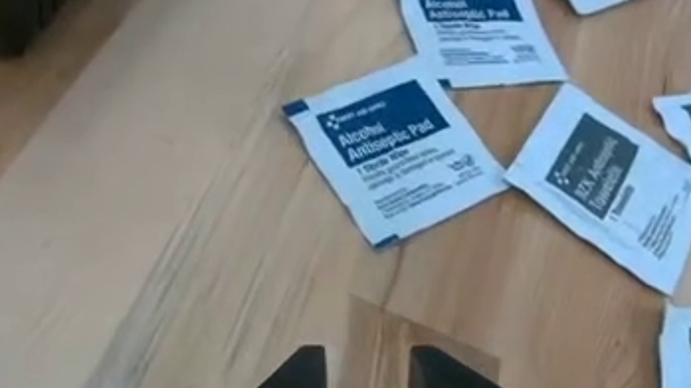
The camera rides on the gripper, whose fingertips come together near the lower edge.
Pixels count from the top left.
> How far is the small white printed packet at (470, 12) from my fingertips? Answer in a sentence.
It's 6.1 inches.
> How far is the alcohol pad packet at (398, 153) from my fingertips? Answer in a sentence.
It's 3.5 inches.
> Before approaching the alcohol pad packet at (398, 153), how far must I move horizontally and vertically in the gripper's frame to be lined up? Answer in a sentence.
It's 0.5 inches right and 0.9 inches up.
